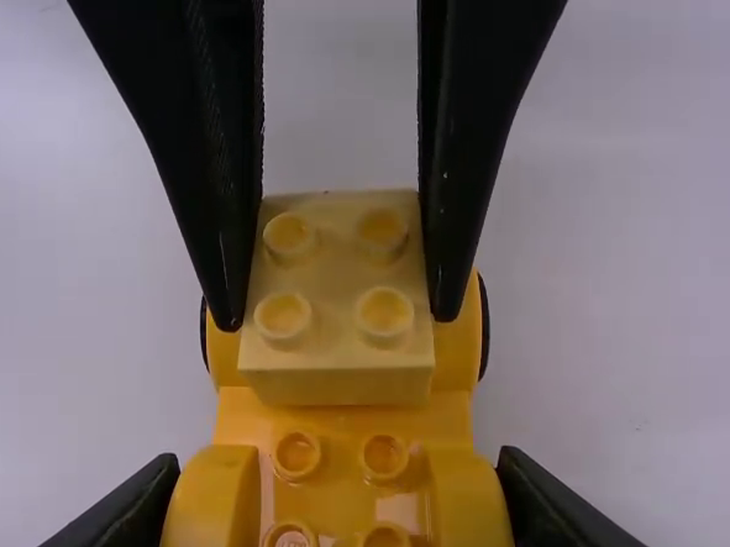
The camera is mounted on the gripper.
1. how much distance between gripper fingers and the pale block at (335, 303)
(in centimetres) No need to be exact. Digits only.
4
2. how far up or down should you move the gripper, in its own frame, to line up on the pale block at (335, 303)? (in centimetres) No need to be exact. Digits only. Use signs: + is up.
3
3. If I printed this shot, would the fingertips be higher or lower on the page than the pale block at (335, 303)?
lower
